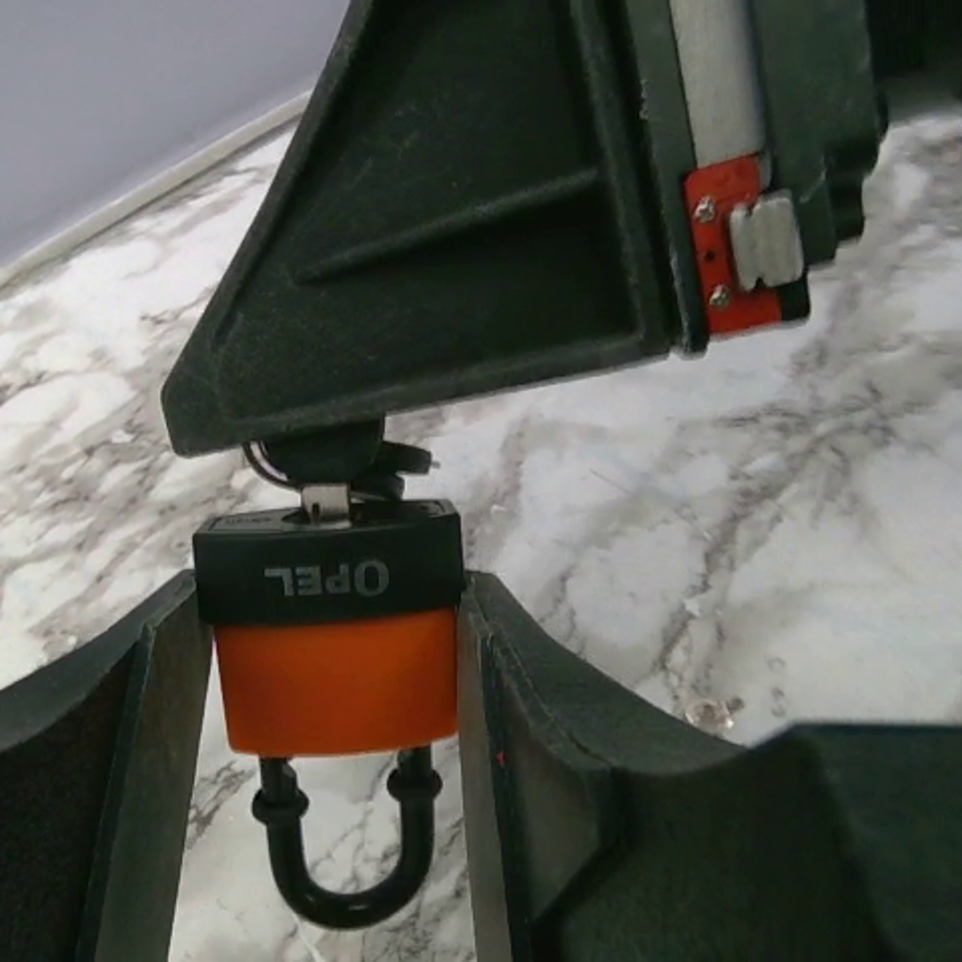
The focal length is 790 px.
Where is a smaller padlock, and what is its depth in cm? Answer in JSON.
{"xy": [331, 616], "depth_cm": 12.9}
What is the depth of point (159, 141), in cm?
52.2
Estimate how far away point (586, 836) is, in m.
0.057
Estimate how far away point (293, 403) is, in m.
0.127
